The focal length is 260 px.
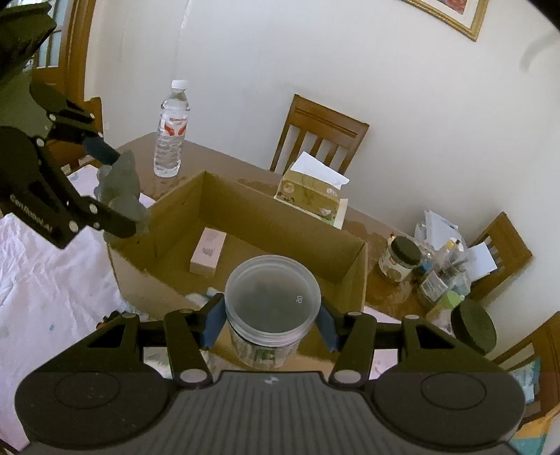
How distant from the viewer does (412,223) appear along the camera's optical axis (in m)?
1.288

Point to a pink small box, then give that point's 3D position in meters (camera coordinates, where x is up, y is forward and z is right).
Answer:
[208,250], at (-0.015, 0.387, -0.096)

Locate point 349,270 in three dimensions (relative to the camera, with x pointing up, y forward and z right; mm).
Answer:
(-48, 405, 125)

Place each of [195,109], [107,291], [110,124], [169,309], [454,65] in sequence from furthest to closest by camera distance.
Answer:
[110,124] > [195,109] > [454,65] > [107,291] > [169,309]

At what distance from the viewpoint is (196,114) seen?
1351 millimetres

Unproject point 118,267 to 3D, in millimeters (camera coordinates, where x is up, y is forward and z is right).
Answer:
(-31, 260, -176)

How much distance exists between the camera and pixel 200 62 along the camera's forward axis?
1154 mm

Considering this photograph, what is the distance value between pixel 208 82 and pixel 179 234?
119.1 centimetres

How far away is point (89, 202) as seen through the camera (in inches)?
5.35

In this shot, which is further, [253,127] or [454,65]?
[253,127]

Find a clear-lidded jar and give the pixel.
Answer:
(272, 298)

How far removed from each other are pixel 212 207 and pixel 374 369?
0.377 metres

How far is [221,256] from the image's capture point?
42.3cm

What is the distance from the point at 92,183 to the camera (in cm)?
45.5

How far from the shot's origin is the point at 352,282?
36.4cm

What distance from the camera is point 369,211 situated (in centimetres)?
134.5

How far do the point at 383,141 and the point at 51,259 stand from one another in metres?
1.306

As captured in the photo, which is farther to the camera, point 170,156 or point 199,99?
point 199,99

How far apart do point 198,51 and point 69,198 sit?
1.450 meters
